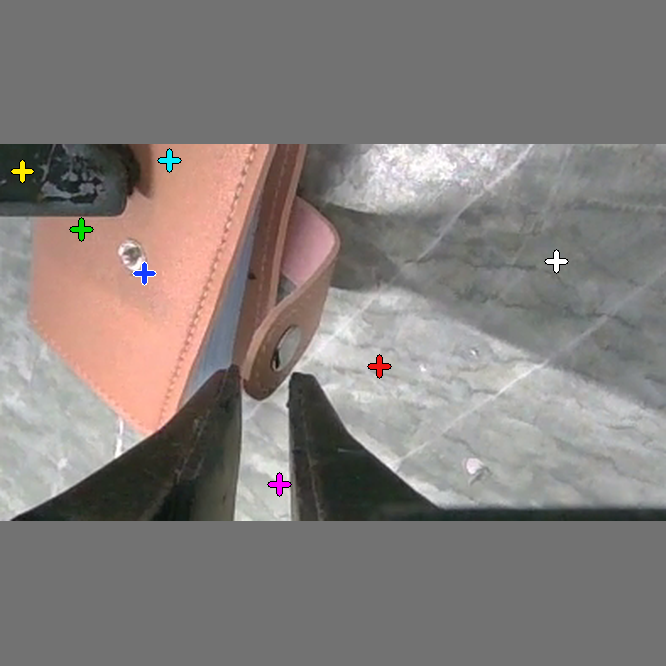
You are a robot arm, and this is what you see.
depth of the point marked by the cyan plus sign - 6.0 in
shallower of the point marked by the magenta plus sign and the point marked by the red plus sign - the point marked by the red plus sign
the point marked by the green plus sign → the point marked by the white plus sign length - 4.5 in
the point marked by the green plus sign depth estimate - 7.1 in
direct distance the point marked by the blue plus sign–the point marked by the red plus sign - 2.4 in
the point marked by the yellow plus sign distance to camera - 5.8 in
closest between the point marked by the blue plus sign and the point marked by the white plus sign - the point marked by the white plus sign
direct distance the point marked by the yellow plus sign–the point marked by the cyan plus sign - 1.2 in
